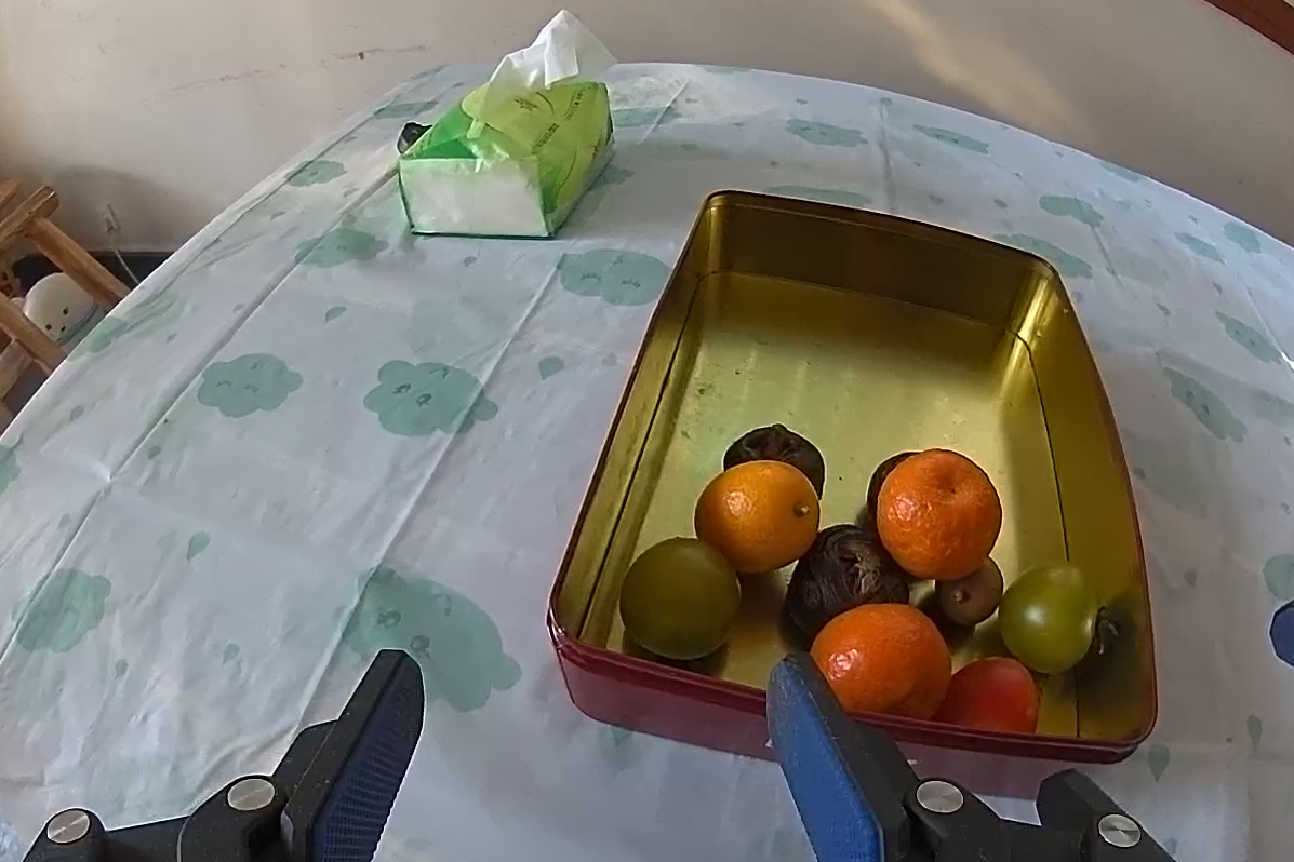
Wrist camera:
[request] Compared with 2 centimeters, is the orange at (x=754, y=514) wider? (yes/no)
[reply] Yes
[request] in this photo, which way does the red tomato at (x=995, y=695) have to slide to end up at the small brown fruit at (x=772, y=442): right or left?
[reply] Left
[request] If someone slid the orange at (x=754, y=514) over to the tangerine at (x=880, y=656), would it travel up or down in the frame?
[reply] Down
